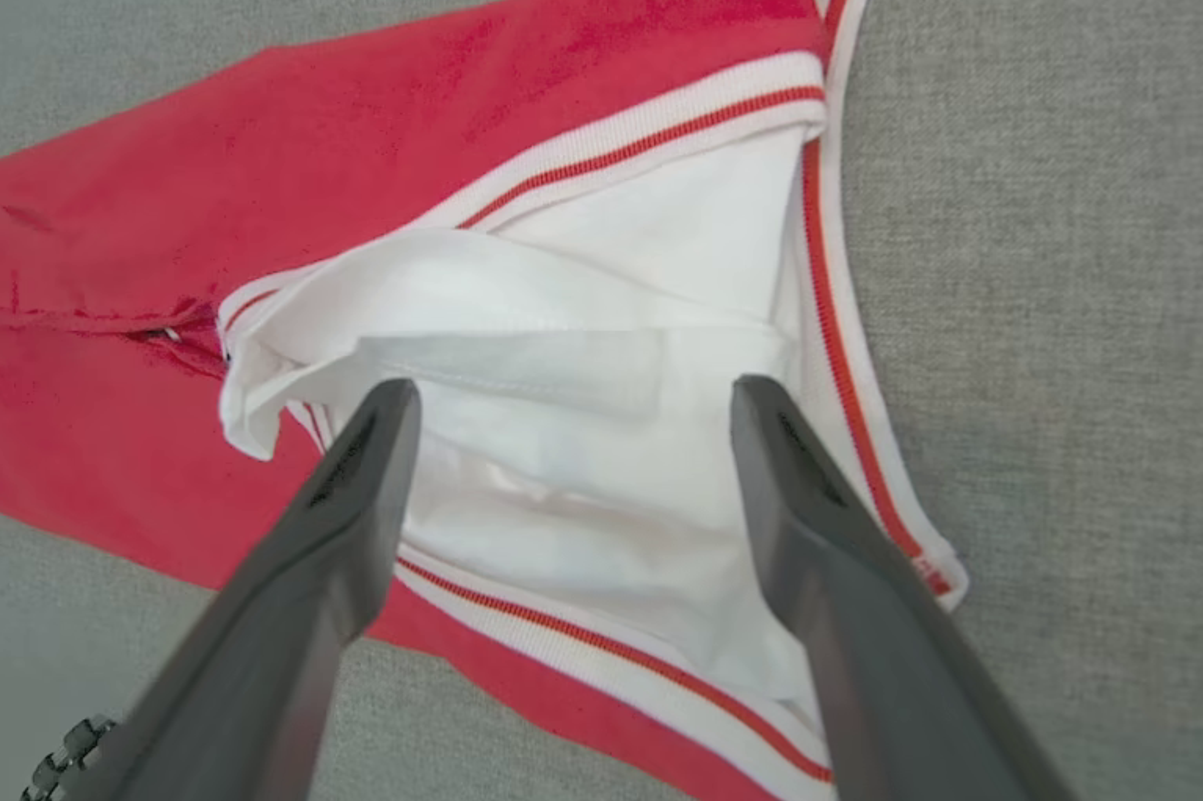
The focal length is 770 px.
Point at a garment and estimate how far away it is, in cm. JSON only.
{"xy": [494, 199], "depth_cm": 17.3}
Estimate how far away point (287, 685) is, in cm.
6.7
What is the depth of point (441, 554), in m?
0.158
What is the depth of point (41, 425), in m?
0.264
